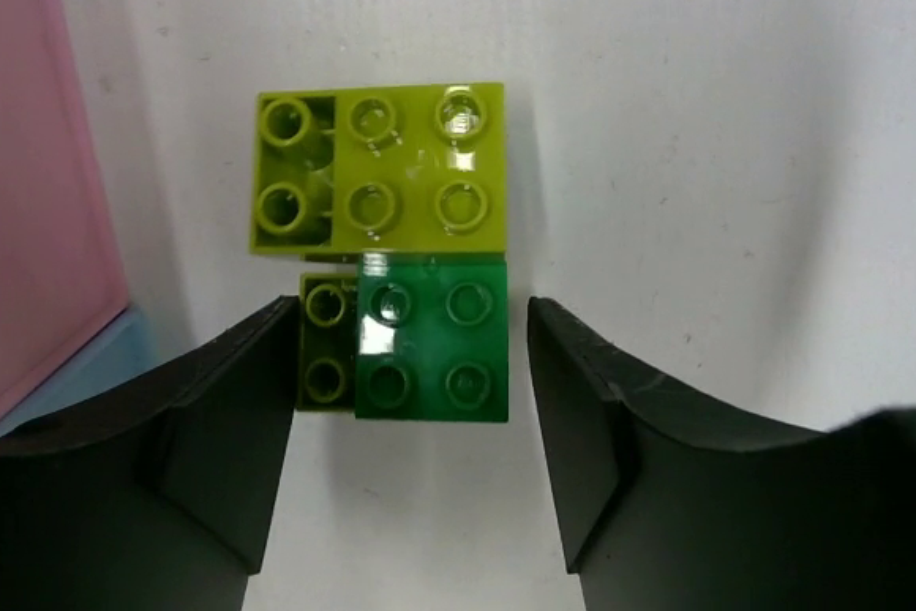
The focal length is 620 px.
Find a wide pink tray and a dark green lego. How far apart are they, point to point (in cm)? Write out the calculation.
Wide pink tray: at (26, 281), depth: about 13.0 cm
Dark green lego: at (433, 313), depth: about 11.9 cm
Difference across the image: about 8.7 cm
Depth difference = 13.0 - 11.9 = 1.1 cm
Total distance = sqrt(difference across the image^2 + depth difference^2) = sqrt(8.7^2 + 1.1^2) = 8.8 cm
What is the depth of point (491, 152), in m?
0.109
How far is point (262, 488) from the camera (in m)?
0.116
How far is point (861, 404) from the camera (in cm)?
15.5
